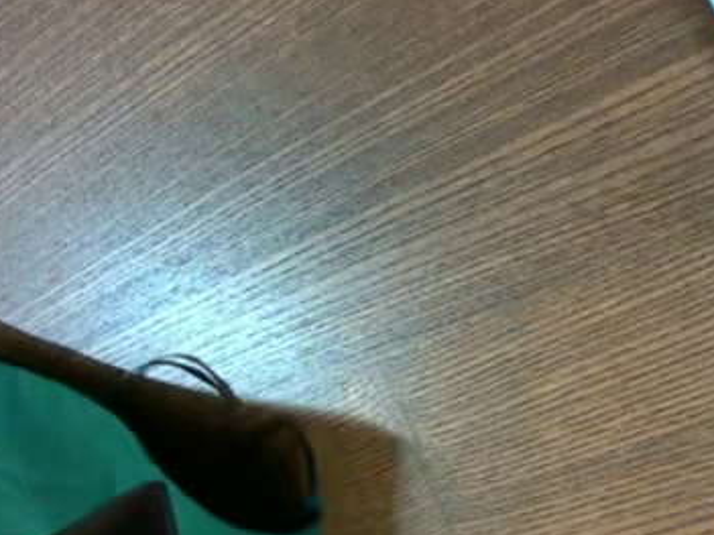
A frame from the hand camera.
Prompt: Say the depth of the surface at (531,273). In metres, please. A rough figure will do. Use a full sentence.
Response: The range from the camera to the surface at (531,273) is 0.18m.

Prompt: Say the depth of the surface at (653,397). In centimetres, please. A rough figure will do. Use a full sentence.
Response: The surface at (653,397) lies at roughly 17cm from the camera.

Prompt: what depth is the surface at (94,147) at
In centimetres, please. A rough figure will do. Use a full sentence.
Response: The surface at (94,147) is at a depth of 23cm.

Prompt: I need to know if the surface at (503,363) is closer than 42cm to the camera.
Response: yes

